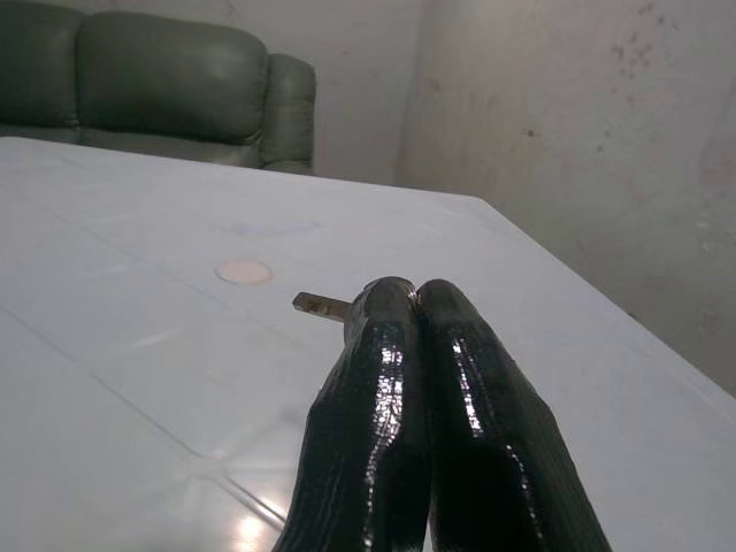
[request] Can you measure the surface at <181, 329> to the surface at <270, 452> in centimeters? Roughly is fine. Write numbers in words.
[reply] Thirteen centimetres
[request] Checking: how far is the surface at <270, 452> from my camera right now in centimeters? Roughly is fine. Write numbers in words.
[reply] Twenty-five centimetres
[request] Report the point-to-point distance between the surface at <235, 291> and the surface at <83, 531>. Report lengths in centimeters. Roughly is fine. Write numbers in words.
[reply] Twenty-two centimetres
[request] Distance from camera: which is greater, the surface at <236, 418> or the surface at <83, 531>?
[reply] The surface at <236, 418>
